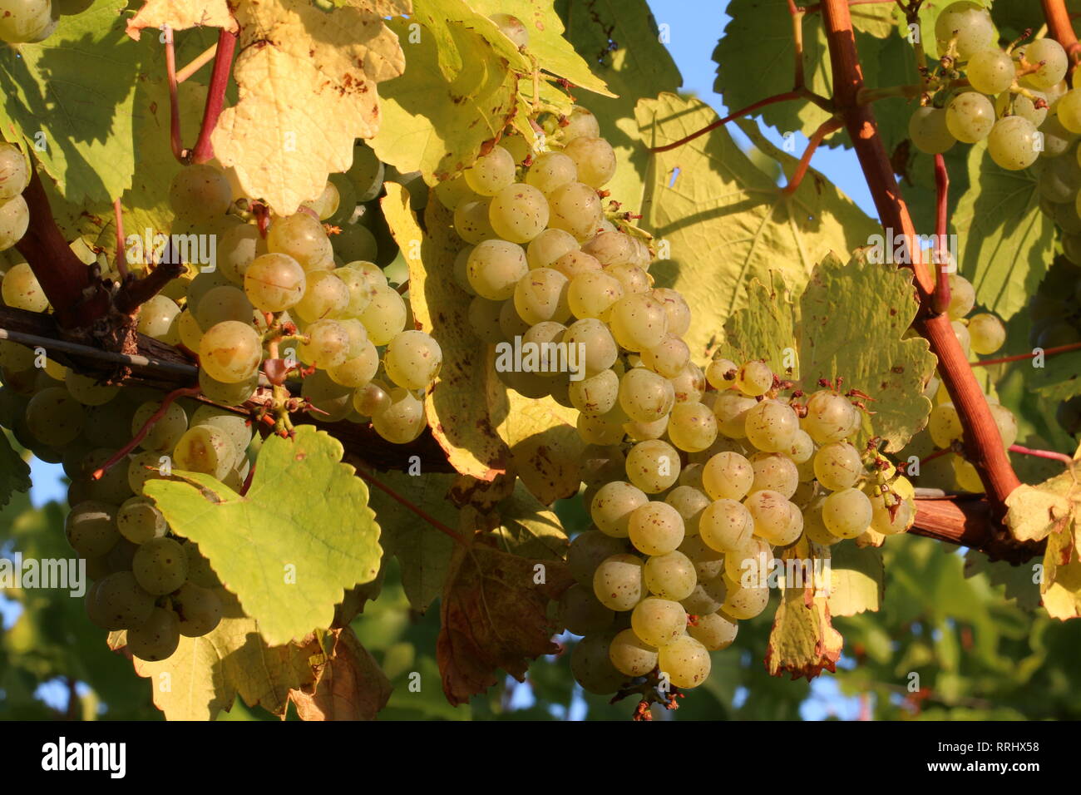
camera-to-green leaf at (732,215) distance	18.6in
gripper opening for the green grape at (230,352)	0.5in
